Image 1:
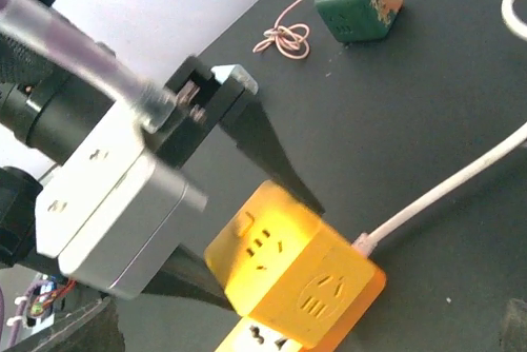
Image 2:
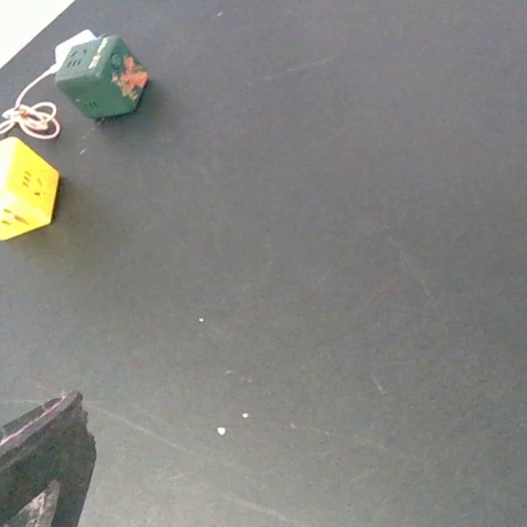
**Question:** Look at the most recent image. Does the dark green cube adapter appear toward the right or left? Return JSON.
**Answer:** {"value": "left"}

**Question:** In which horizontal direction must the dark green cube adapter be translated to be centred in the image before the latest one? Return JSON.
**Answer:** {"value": "left"}

